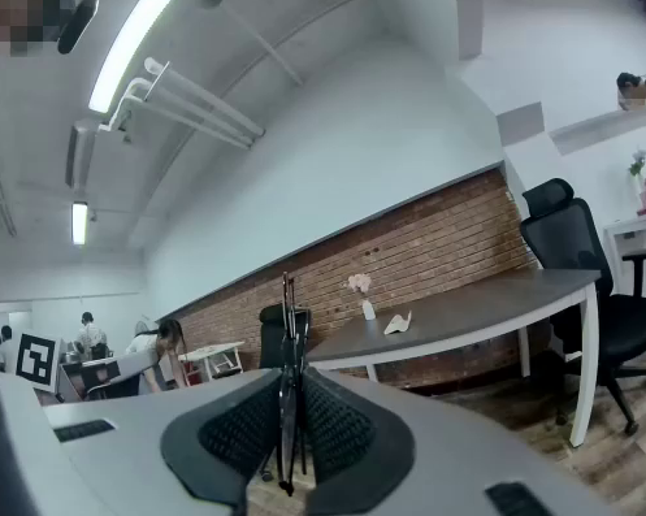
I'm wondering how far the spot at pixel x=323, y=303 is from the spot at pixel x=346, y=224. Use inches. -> 27.3 in
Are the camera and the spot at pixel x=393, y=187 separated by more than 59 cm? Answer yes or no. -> Yes
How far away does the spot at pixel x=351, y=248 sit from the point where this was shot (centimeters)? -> 158.1 cm
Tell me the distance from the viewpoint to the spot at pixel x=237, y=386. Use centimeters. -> 7.2 cm
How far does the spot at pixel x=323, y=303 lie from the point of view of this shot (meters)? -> 1.663 m
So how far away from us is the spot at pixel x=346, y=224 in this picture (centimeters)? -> 147.1 cm
